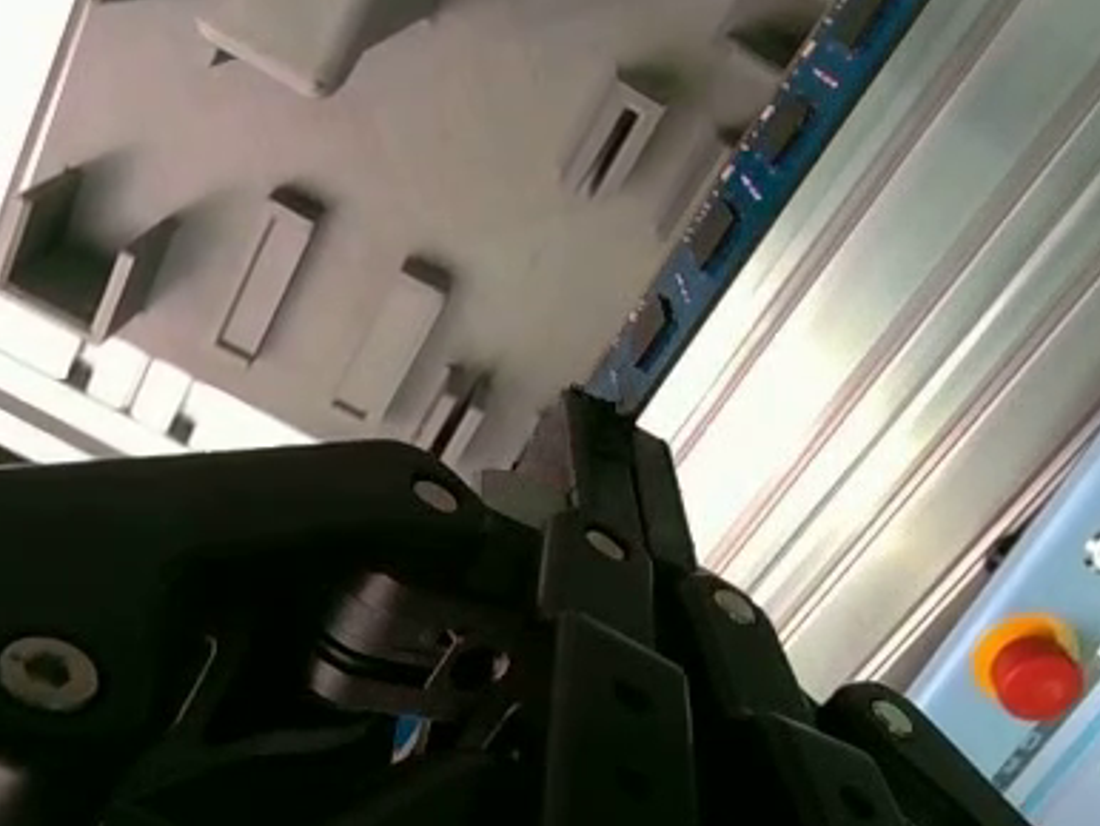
Question: In this image, is the red button narrower than 6.5 cm?
Answer: Yes.

Question: Say the depth of the red button. (Unit: centimeters) Roughly is fine.
Answer: 39 cm.

